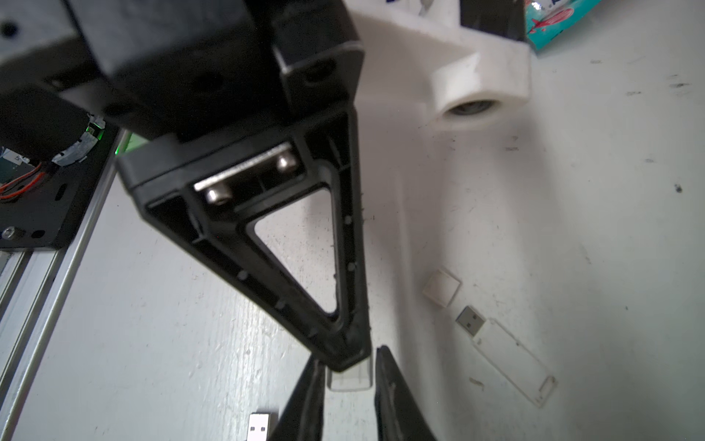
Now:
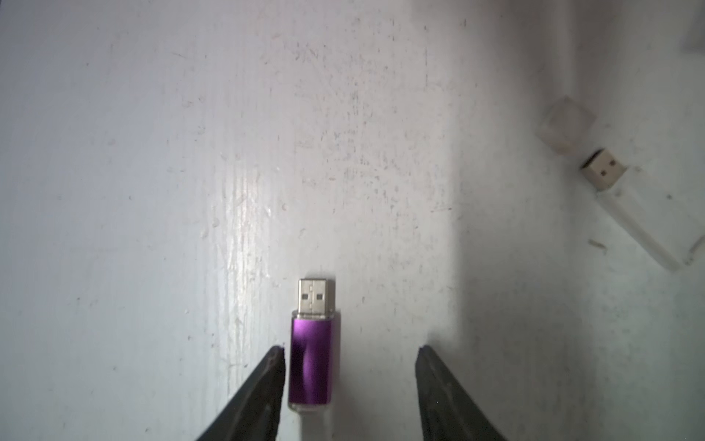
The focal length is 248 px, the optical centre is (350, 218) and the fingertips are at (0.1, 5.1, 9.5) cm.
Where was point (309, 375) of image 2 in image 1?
out of view
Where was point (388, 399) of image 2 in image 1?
out of view
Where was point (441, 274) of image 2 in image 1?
[357, 408]
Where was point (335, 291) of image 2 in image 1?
[276, 422]
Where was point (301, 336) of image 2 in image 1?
out of view
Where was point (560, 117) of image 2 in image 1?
[434, 284]
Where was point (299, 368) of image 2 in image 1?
out of view
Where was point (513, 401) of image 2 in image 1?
out of view
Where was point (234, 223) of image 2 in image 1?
[212, 365]
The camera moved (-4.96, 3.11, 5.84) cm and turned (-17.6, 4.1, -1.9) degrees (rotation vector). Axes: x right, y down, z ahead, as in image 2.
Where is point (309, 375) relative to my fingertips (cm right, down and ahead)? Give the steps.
In image 1: out of view, so can't triangulate
Depth by eye ≈ 9.9 cm
Right of the camera ≈ -1.6 cm
Down from the camera ≈ 5.9 cm
Offset = (right, down, depth) - fingertips = (-1.6, 5.9, 9.9) - (0.1, 5.1, 9.5) = (-1.7, 0.8, 0.4) cm
Is that point where the fingertips would close? yes
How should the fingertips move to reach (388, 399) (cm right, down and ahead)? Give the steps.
In image 1: out of view, so can't triangulate
Depth by eye ≈ 10.5 cm
Right of the camera ≈ 1.6 cm
Down from the camera ≈ 7.2 cm
Offset = (right, down, depth) - fingertips = (1.6, 7.2, 10.5) - (0.1, 5.1, 9.5) = (1.5, 2.1, 1.0) cm
Is that point where the fingertips would close? no
